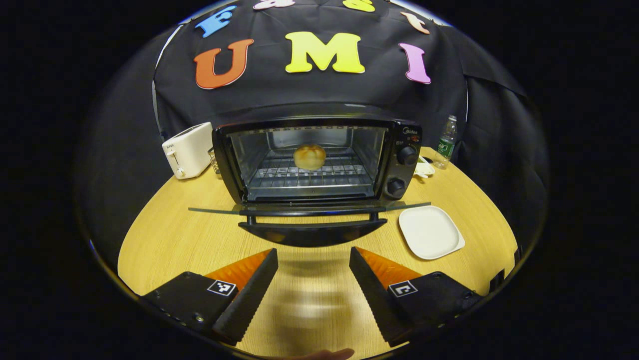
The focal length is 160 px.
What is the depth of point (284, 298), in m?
0.15
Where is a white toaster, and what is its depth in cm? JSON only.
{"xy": [187, 146], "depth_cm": 33.1}
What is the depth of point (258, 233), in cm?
12.3
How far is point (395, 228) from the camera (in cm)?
24.3
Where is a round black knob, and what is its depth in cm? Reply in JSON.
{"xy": [407, 154], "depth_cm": 20.6}
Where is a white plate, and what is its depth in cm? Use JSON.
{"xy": [433, 236], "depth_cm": 21.1}
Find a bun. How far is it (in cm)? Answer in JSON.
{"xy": [309, 155], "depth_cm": 30.1}
